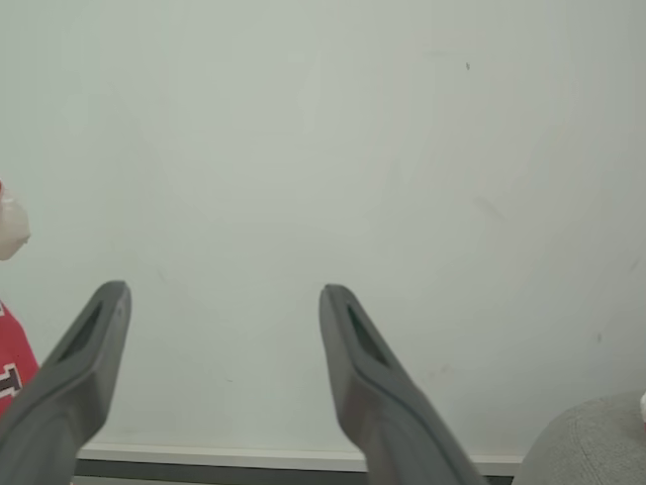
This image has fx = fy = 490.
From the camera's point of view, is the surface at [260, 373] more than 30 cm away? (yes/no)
Yes
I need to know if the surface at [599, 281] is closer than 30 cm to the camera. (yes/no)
No
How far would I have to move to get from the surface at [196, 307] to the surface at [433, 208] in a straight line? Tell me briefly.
Estimated: 34.9 cm.
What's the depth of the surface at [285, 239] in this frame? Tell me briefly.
64.0 cm or so.
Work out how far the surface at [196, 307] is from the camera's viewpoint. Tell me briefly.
68.0 cm or so.
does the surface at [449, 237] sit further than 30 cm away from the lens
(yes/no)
Yes
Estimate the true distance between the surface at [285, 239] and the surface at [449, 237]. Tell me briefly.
Looks like 20.3 cm.
